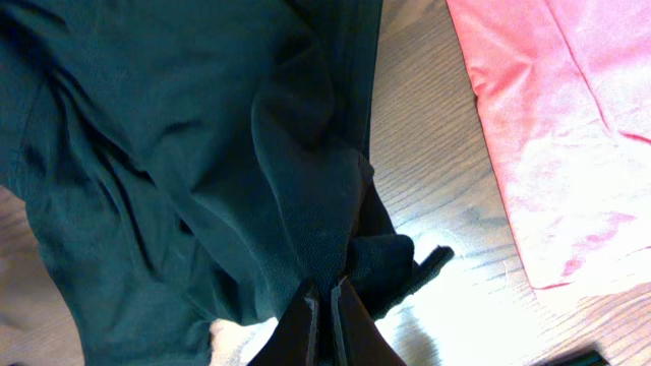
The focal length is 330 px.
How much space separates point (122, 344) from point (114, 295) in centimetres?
5.9

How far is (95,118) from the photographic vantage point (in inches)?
12.71

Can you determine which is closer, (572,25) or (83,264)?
(572,25)

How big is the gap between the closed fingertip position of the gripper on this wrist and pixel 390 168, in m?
0.24

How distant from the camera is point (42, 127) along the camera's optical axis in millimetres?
321

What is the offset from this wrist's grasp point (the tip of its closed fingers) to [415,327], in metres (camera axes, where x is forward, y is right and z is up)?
(0.263, 0.101, -0.125)

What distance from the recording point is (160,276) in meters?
0.35

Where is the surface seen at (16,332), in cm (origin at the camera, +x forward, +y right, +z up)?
(39.2, -36.5, -18.1)

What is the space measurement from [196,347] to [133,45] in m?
0.32

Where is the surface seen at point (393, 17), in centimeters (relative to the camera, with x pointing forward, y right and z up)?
(29.2, 6.3, 14.6)

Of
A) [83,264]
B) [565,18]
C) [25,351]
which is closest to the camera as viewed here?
[565,18]

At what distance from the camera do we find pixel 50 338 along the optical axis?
390 mm

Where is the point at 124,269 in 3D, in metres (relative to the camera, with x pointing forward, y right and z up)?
(0.354, -0.214, -0.096)

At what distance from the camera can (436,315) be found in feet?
1.16

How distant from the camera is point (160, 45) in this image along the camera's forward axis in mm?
305

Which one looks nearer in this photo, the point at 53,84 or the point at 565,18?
the point at 565,18

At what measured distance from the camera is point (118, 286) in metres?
0.36

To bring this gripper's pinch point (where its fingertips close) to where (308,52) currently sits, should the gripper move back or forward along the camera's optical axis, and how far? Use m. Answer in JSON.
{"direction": "forward", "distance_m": 0.199}

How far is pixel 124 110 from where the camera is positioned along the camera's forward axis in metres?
0.32

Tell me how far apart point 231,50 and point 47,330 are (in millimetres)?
394

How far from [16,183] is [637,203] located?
60.6 centimetres

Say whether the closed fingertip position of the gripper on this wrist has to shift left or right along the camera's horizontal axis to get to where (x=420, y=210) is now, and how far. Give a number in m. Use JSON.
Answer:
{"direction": "right", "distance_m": 0.098}

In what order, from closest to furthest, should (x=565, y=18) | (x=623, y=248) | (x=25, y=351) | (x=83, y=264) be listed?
(x=565, y=18) < (x=623, y=248) < (x=83, y=264) < (x=25, y=351)

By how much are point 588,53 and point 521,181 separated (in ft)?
0.40

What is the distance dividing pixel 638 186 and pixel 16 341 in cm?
69.4

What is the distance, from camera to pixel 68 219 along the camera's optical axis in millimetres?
338

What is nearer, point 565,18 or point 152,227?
point 565,18
